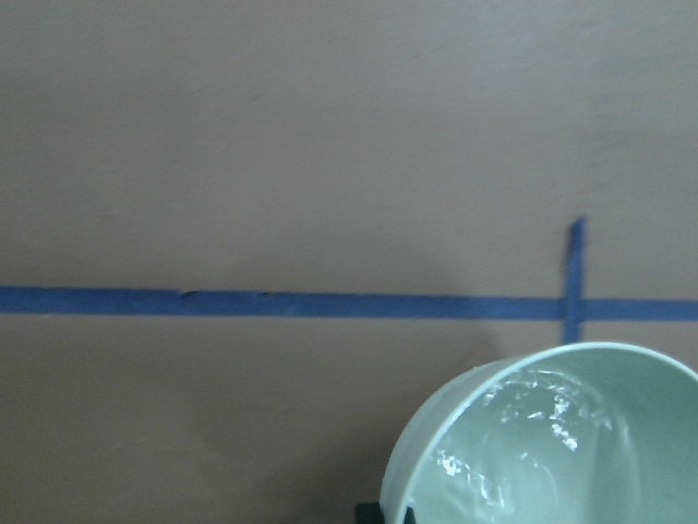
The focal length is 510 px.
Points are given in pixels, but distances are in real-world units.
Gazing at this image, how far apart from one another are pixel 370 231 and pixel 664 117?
5.99 inches

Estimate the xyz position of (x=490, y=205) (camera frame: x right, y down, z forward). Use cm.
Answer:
(6.0, -2.5, 21.7)

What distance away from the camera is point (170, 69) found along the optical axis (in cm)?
19.4

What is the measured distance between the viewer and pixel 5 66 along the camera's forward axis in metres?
0.18

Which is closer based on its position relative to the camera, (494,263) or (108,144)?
(108,144)

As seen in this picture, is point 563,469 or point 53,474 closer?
point 53,474

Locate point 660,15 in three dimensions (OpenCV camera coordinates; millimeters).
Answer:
(147, -118, 239)

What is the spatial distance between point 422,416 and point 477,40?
0.520 ft

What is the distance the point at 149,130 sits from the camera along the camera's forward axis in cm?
19.2

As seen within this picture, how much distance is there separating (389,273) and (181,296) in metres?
0.08

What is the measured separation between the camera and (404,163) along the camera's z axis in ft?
0.69

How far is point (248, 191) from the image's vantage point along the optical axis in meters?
0.20

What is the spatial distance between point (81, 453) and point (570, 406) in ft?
0.61

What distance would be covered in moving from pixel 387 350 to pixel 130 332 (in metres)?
0.10

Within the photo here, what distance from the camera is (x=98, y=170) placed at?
0.19 metres

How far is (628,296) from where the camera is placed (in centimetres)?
23.0

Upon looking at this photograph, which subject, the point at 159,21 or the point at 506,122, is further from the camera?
the point at 506,122

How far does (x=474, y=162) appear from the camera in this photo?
0.22 metres

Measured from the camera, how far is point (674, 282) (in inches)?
9.23

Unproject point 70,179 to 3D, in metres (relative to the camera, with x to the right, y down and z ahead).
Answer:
(-0.103, -0.031, 0.187)

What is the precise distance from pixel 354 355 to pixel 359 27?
134mm
